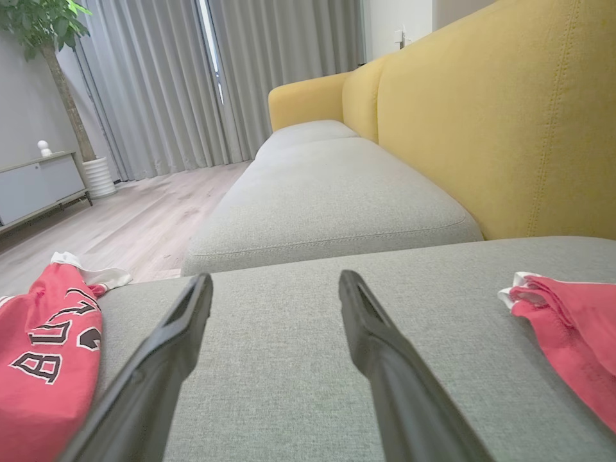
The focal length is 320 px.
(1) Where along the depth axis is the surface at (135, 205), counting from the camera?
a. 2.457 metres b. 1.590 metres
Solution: a.
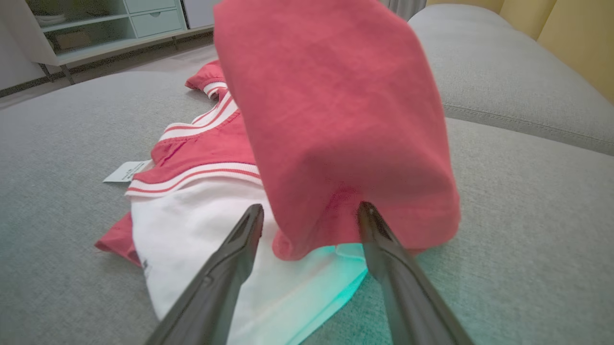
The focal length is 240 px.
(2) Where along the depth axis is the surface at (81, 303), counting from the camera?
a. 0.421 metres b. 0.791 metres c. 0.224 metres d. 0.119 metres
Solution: d.
